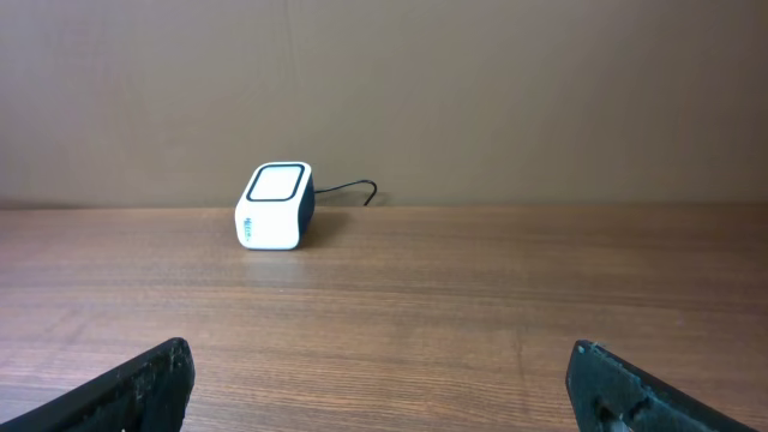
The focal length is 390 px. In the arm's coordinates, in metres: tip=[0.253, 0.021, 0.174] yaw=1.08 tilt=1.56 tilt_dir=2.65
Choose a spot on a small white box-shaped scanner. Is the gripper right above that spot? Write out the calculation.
Small white box-shaped scanner: at (276, 205)
Where the gripper would land: below the picture
Gap right in the picture ≈ -0.147 m
Gap up in the picture ≈ 0.400 m
Picture right, in the arm's axes = (cos(yaw), sin(yaw)) = (cos(1.08), sin(1.08)) = (0.471, 0.882)
Picture up, in the arm's axes = (-sin(yaw), cos(yaw)) = (-0.882, 0.471)
Move = gap right × picture right + gap up × picture up = -0.147 × (0.471, 0.882) + 0.400 × (-0.882, 0.471) = (-0.422, 0.059) m
Target = tip + move = (0.253, 0.021) + (-0.422, 0.059) = (-0.169, 0.080) m
Distance to move = √((-0.422)² + 0.059²) = 0.426 m
Lined up (within 0.02 m)? 0.426 ≥ 0.02, so no
